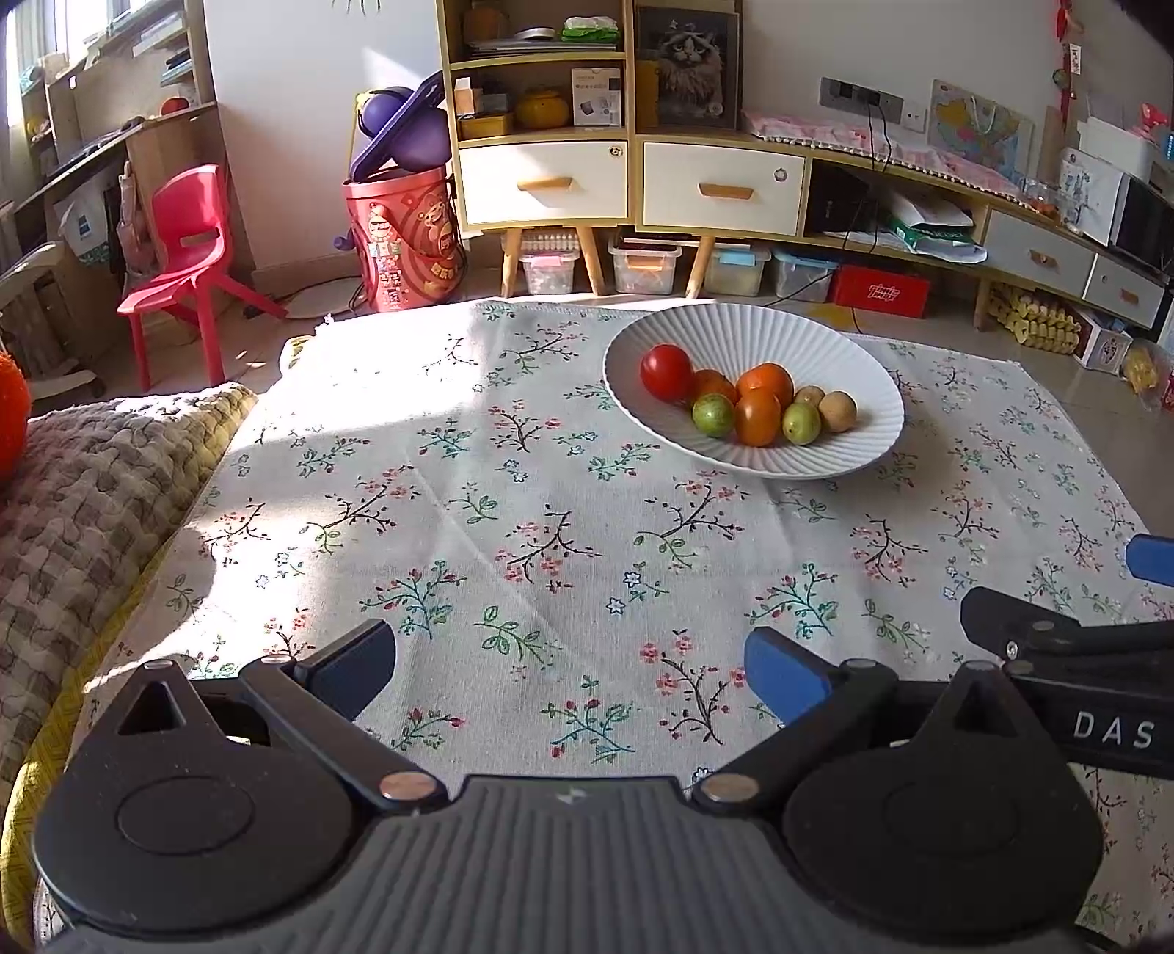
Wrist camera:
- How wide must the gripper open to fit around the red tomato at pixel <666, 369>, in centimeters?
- about 3.4 centimeters
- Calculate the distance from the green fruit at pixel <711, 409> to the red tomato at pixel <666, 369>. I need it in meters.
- about 0.040 meters
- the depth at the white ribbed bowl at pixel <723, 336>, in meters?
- about 0.409 meters
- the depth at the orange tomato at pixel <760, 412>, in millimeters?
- about 321 millimeters
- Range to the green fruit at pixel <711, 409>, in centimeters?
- about 32.0 centimeters
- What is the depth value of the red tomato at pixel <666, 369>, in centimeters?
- about 33.5 centimeters
